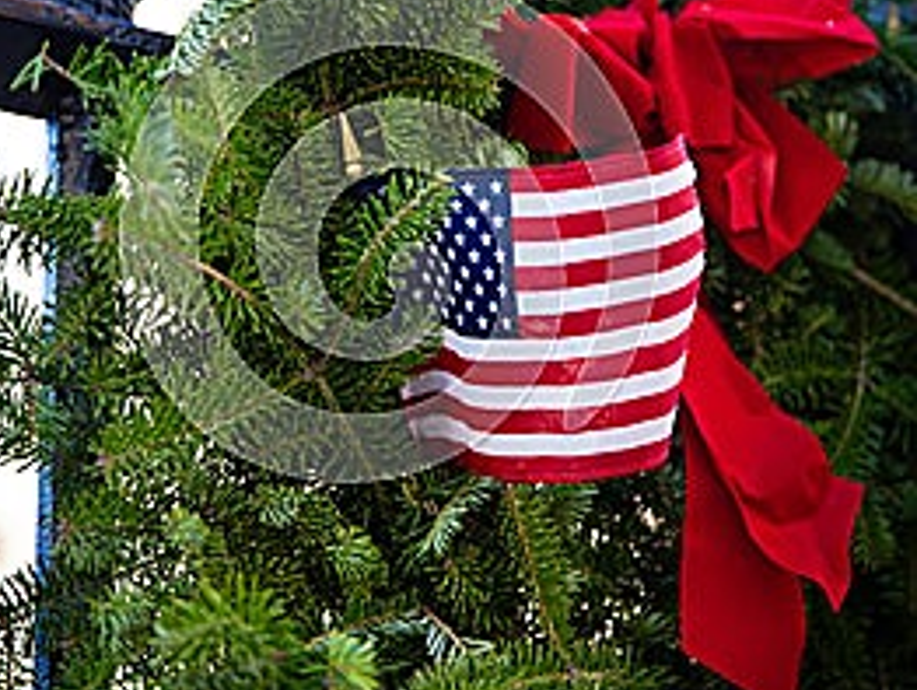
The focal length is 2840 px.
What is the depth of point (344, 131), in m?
1.19
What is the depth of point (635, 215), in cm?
119.1
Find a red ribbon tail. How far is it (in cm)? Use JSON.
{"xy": [754, 523], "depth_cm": 127.5}
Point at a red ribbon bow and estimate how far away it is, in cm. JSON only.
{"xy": [761, 218], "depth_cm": 136.1}
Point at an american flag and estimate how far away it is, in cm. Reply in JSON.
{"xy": [561, 316], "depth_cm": 118.4}
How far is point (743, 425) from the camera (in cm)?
129.7
